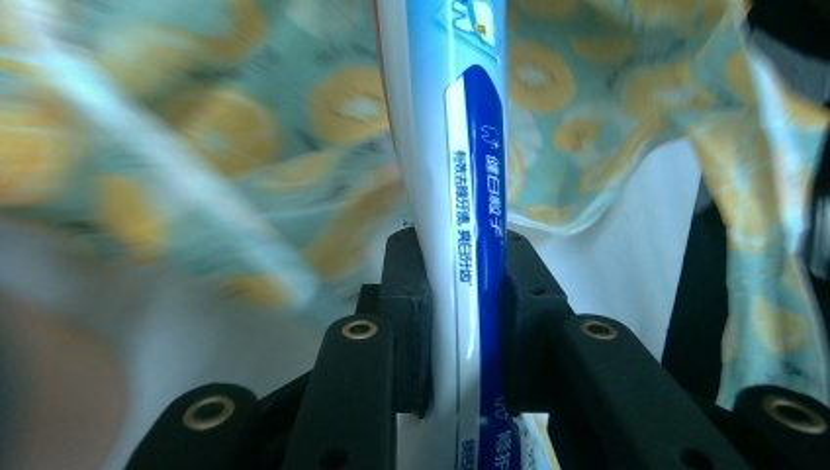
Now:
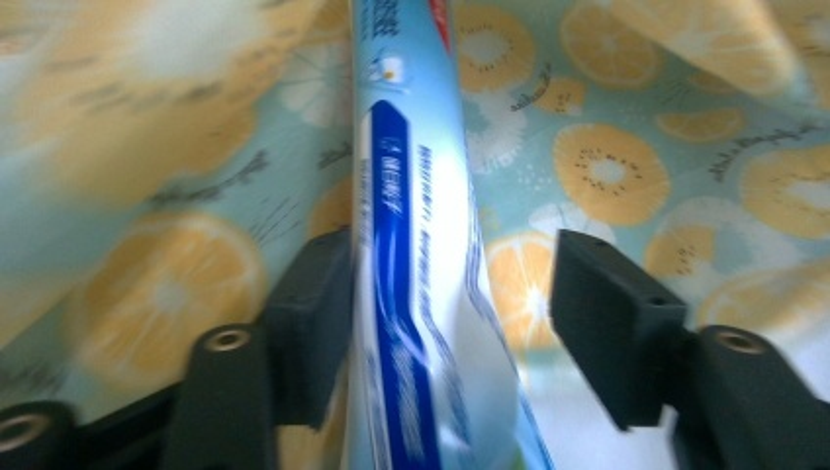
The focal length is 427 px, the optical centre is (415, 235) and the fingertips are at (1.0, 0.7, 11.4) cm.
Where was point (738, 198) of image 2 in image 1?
[621, 103]
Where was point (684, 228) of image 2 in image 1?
[581, 118]
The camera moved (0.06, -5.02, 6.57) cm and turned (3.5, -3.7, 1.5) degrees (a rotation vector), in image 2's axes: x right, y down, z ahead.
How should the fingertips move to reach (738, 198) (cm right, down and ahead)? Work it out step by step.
Match in image 1: (621, 103)
Lens distortion: small
With the camera's turn undone = (621, 103) rotated by (-3.5, 3.7, -1.5) degrees = (649, 121)
Disparity in x = 649 − 738 = -89 px
Pixels from centre = 649 − 415 = 234 px
Depth = (focal length × move right − pixels from centre × move ahead) / disparity = (427 × 0.06 − 234 × 6.57) / (-89) = (25.62 − 1537.38) / (-89) = -1511.76 / (-89) = 17.0 cm
Right of the camera ≈ 13.1 cm
Down from the camera ≈ -1.5 cm
From the fingertips = (right, down, depth) − fingertips = (13.1, -1.5, 17.0) − (1.0, 0.7, 11.4) = (12.1, -2.2, 5.6) cm
Between the fingers? no
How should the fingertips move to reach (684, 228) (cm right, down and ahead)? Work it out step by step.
Match in image 1: (581, 118)
Lens distortion: small
With the camera's turn undone = (581, 118) rotated by (-3.5, 3.7, -1.5) degrees = (608, 138)
Disparity in y = 138 − 228 = -90 px
Pixels from centre = 138 − 235 = -97 px
Depth = (focal length × move down − pixels from centre × move ahead) / disparity = (427 × (-5.02) − (-97) × 6.57) / (-90) = (-2143.54 − (-637.29)) / (-90) = -1506.25 / (-90) = 16.7 cm
Right of the camera = (x − centre x) × depth / focal length = (684 − 415) × 16.7 / 427 = 10.5 cm
Down from the camera = (y − centre y) × depth / focal length = (228 − 235) × 16.7 / 427 = -0.3 cm
From the fingertips = (right, down, depth) − fingertips = (10.5, -0.3, 16.7) − (1.0, 0.7, 11.4) = (9.5, -1.0, 5.3) cm
Between the fingers? no
